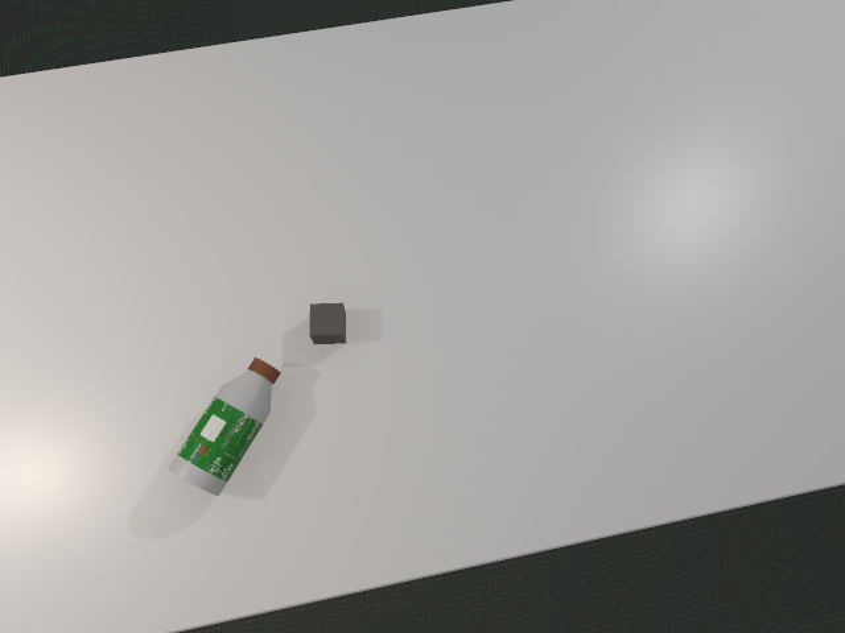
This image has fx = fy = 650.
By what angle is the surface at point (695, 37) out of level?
0 degrees

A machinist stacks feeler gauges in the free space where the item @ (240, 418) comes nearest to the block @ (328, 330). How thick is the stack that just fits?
46 millimeters

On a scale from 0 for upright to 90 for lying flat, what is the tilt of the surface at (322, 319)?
90 degrees

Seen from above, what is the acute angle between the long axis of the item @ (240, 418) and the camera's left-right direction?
62 degrees

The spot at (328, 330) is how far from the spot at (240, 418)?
121 millimeters

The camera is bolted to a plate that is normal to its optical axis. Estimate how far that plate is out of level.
18 degrees

